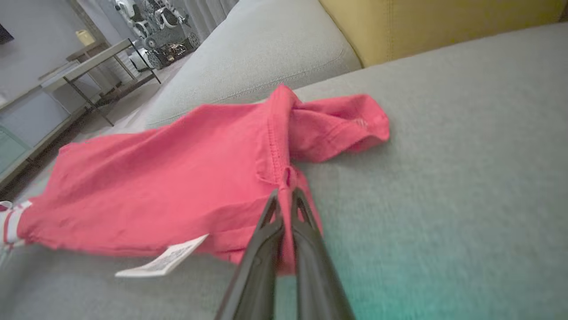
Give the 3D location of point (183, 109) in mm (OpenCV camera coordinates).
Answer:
(-237, -161, 510)

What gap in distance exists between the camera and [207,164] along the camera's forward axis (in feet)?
0.610

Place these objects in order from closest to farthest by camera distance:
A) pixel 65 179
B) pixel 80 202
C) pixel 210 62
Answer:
pixel 80 202 → pixel 65 179 → pixel 210 62

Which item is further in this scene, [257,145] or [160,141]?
[160,141]

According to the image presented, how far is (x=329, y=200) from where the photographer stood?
15.2 cm

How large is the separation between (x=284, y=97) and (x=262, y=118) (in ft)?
0.089

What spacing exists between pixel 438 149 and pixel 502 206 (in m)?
0.053

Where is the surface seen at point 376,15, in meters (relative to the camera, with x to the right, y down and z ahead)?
(0.156, -0.275, 0.362)

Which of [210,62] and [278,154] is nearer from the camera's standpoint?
[278,154]

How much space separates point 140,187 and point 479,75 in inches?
13.07

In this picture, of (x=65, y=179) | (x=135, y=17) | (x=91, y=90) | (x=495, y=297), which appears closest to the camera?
(x=495, y=297)

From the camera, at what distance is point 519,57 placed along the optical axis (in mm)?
204

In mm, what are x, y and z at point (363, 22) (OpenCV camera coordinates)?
(152, -299, 413)

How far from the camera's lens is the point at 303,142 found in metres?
0.169

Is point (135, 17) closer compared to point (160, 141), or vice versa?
point (160, 141)

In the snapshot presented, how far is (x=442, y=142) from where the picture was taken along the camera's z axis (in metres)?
0.157

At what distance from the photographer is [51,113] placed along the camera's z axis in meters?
1.849

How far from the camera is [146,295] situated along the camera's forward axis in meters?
0.150

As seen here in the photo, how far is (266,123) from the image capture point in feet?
0.502

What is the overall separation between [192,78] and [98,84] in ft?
8.793

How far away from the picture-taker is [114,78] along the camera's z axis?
2.782 meters

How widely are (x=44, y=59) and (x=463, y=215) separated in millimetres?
3554

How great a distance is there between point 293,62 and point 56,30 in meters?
3.487
